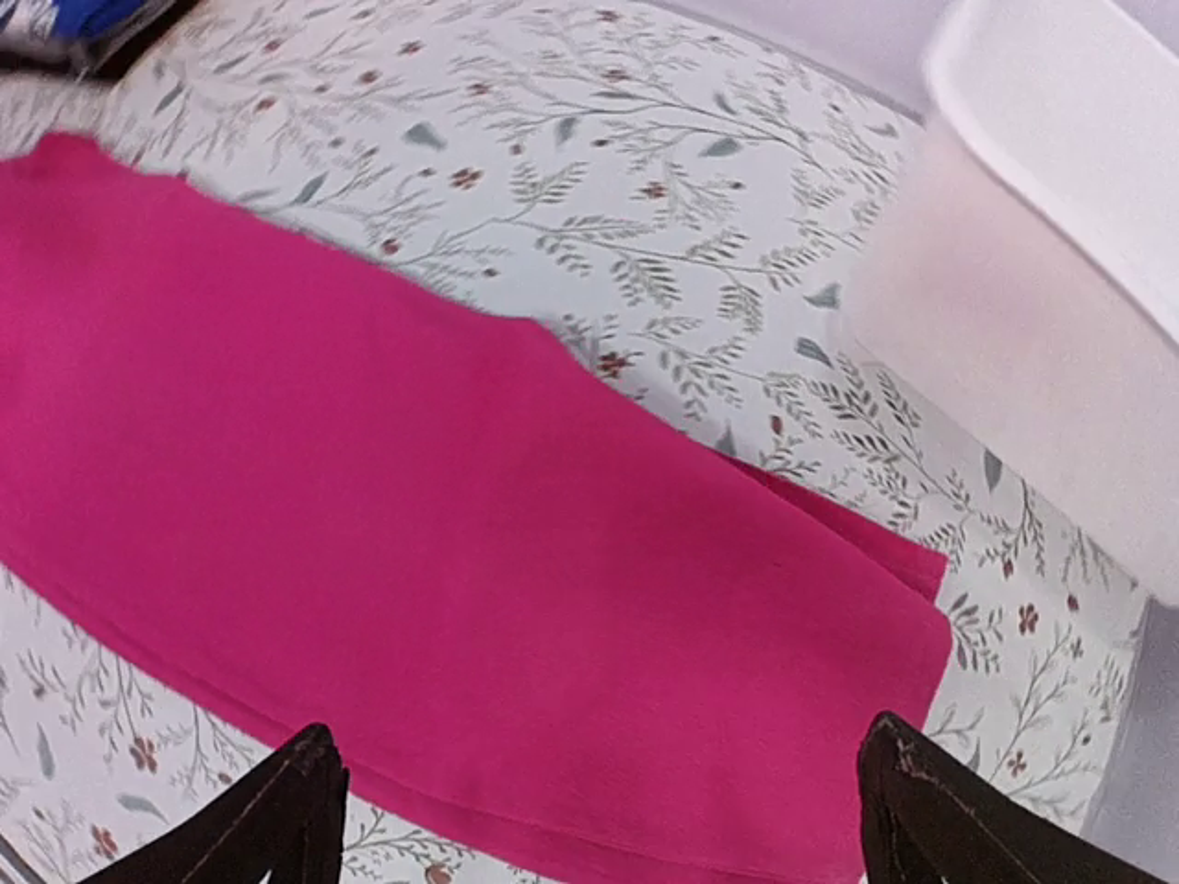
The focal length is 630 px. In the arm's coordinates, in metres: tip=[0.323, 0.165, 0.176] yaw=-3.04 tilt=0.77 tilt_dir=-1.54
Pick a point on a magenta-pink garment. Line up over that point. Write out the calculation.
Magenta-pink garment: pixel (341, 498)
Where the gripper would land: (574, 692)
Gap right in the picture ≈ -0.102 m
Gap up in the picture ≈ 0.082 m
Picture right, in the arm's axes = (cos(yaw), sin(yaw)) = (cos(-3.04), sin(-3.04)) = (-0.995, -0.101)
Picture up, in the arm's axes = (-sin(yaw), cos(yaw)) = (0.101, -0.995)
Move = gap right × picture right + gap up × picture up = -0.102 × (-0.995, -0.101) + 0.082 × (0.101, -0.995) = (0.110, -0.071) m
Goal = tip + move = (0.323, 0.165) + (0.110, -0.071) = (0.433, 0.094) m
Length of the move = √(0.110² + (-0.071)²) = 0.131 m
Lined up to begin with (within 0.02 m)? 0.131 ≥ 0.02, so no
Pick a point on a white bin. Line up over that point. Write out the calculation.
White bin: pixel (1014, 290)
Where the gripper would land: (574, 692)
Gap right in the picture ≈ 0.183 m
Gap up in the picture ≈ 0.145 m
Picture right, in the arm's axes = (cos(yaw), sin(yaw)) = (cos(-3.04), sin(-3.04)) = (-0.995, -0.101)
Picture up, in the arm's axes = (-sin(yaw), cos(yaw)) = (0.101, -0.995)
Move = gap right × picture right + gap up × picture up = 0.183 × (-0.995, -0.101) + 0.145 × (0.101, -0.995) = (-0.167, -0.163) m
Goal = tip + move = (0.323, 0.165) + (-0.167, -0.163) = (0.156, 0.002) m
Length of the move = √((-0.167)² + (-0.163)²) = 0.233 m
Lined up to begin with (within 0.02 m)? 0.233 ≥ 0.02, so no
